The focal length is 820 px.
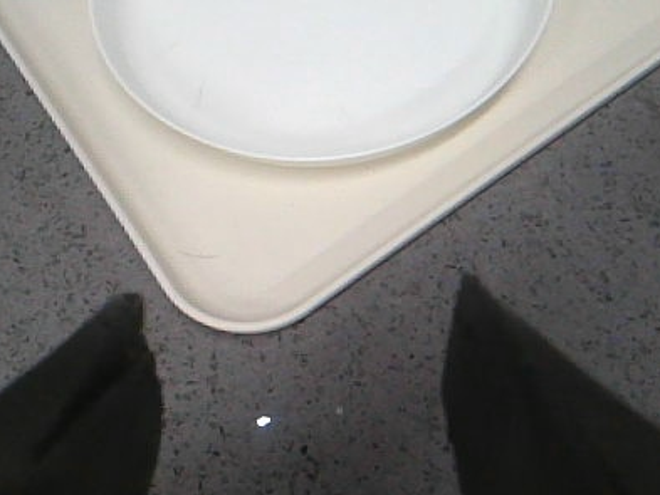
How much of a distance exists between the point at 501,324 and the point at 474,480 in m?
0.021

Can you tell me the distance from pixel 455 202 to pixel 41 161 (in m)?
0.157

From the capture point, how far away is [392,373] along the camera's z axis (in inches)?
10.58

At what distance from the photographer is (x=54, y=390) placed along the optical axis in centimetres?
8.9

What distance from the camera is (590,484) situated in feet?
0.266

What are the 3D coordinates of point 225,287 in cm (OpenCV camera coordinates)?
(-3.6, 1.4, 28.3)

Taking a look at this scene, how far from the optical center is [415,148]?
11.78 inches

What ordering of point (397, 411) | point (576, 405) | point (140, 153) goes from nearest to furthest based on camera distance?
1. point (576, 405)
2. point (397, 411)
3. point (140, 153)

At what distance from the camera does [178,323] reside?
0.281 meters

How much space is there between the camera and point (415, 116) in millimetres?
301

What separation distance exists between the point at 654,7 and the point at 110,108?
21.5 centimetres

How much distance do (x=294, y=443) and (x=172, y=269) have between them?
72mm

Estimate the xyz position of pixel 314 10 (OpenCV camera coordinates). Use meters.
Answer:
(-0.006, -0.096, 0.326)

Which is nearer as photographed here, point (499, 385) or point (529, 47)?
point (499, 385)

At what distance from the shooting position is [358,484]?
256 millimetres

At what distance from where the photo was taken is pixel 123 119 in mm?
315

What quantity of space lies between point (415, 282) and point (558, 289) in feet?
0.152

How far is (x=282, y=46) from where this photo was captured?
321 millimetres

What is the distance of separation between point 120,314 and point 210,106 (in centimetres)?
21.4

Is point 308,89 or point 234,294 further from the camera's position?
point 308,89

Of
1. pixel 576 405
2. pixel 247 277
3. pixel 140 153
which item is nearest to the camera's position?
pixel 576 405

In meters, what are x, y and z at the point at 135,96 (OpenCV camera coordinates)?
(-0.071, -0.055, 0.295)
